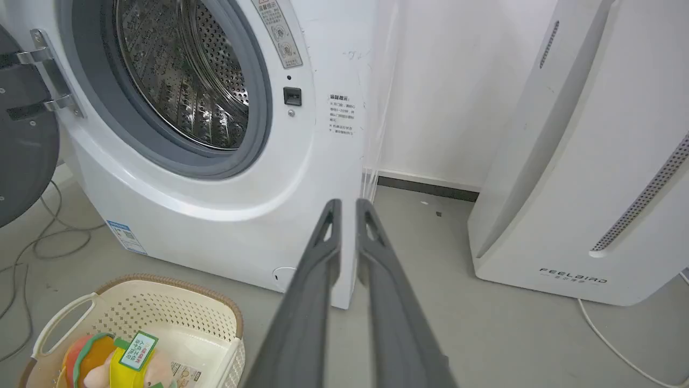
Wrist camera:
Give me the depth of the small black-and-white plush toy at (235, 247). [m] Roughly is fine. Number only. Not in view
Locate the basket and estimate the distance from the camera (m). (177, 309), 0.51 m
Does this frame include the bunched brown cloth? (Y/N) N
